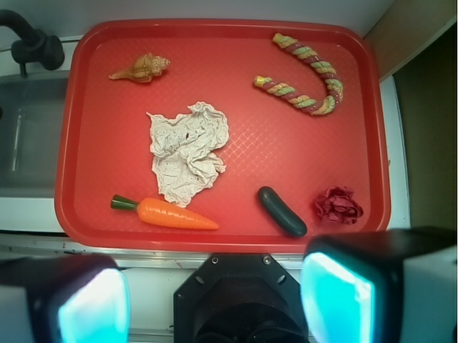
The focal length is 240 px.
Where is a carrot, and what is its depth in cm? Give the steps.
Pixel: (176, 212)
Edges: (111, 201), (218, 226)
Size in pixels = sqrt((218 - 111)^2 + (226 - 201)^2) = 110 px
Actual size: about 13.1 cm
Distance from the camera = focal length * actual size / size in pixels = 240 * 13.1 / 110 = 28.6 cm
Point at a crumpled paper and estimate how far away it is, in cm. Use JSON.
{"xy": [187, 151], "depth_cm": 27.4}
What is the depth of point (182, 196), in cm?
28.5
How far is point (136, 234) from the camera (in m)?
0.285
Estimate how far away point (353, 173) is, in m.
0.291
